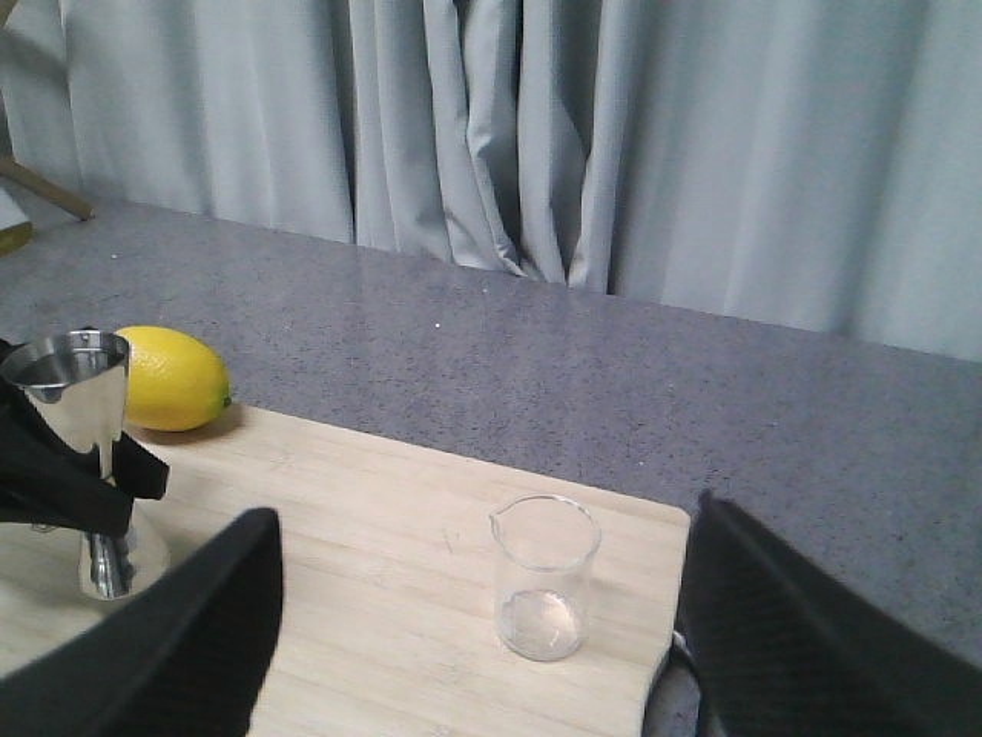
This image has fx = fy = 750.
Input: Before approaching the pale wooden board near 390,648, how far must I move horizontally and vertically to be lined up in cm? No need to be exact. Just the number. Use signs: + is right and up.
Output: -5, -18
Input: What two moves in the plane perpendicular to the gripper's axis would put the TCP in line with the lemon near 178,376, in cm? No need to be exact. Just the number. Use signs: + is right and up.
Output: -19, -10
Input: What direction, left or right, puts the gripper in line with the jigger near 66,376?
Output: left
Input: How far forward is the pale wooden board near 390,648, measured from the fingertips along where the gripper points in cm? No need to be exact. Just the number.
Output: 18
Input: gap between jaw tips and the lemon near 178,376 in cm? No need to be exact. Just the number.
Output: 39
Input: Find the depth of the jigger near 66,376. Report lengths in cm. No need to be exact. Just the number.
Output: 32
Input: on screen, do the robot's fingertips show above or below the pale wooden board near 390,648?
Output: above
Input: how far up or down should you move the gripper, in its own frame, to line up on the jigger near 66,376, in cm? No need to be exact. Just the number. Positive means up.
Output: -5
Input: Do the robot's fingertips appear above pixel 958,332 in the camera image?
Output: no
